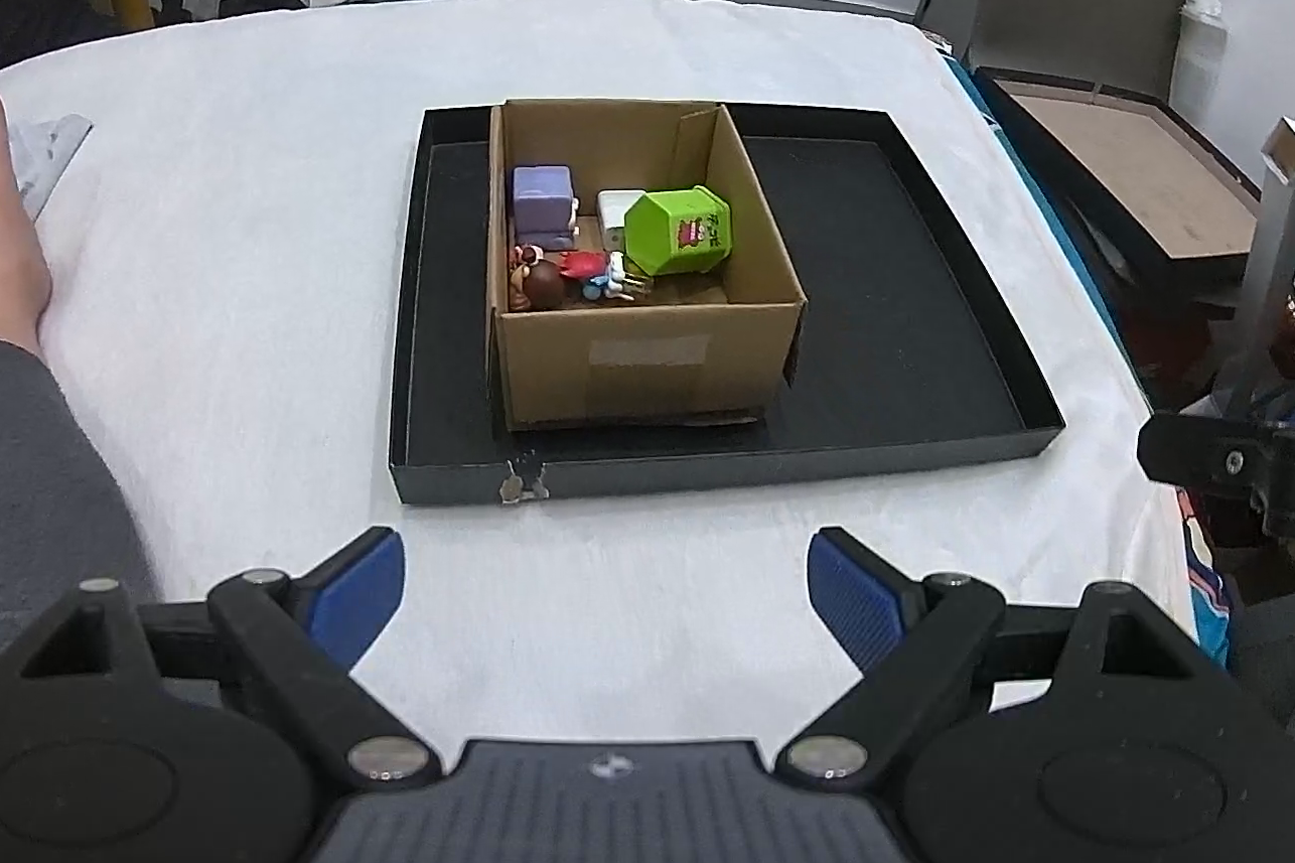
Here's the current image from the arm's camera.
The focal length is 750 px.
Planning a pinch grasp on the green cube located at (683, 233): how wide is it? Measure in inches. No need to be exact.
Best guess: 3 inches.
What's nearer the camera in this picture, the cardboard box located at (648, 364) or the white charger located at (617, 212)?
Closer: the cardboard box
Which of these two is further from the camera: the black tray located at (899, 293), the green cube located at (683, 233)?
The black tray lies farther out.
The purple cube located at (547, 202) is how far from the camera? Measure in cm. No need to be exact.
It's about 48 centimeters away.
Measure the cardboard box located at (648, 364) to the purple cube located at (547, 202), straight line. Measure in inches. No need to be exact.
6 inches or so.
